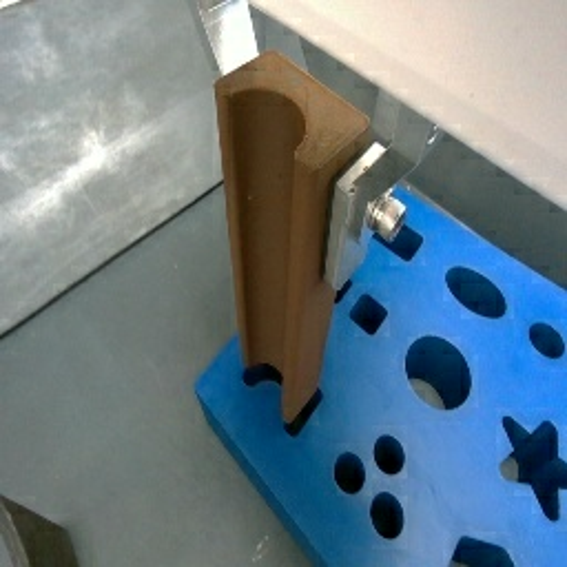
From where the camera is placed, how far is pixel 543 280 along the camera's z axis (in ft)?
0.87

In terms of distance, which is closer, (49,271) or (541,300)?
(541,300)

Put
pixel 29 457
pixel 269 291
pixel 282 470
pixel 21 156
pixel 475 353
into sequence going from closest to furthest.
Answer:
1. pixel 269 291
2. pixel 282 470
3. pixel 475 353
4. pixel 29 457
5. pixel 21 156

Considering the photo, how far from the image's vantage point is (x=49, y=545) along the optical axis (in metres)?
0.21

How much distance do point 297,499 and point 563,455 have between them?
161 mm

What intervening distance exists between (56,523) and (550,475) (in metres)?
0.33

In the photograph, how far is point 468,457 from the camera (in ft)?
0.68

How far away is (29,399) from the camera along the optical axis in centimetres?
29.7

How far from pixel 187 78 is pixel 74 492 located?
1.098ft

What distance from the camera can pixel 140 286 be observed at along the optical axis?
351 mm

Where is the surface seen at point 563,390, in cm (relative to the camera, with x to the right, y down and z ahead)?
(18.8, 5.3, 22.4)

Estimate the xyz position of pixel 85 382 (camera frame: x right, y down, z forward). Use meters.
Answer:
(-0.169, 0.065, 0.303)

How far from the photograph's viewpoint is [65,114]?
351mm

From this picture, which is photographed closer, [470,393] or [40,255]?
[470,393]

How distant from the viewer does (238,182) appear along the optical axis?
5.56 inches

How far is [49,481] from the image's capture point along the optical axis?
0.864 ft

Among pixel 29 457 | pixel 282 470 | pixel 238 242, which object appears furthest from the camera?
pixel 29 457

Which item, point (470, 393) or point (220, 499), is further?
point (220, 499)

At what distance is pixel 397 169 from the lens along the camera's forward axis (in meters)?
0.10

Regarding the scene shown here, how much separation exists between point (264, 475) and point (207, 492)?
0.07 m

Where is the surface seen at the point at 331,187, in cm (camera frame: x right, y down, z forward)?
(1.7, -2.3, 10.9)

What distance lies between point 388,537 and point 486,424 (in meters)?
0.08

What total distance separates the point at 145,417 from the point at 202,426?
49 mm
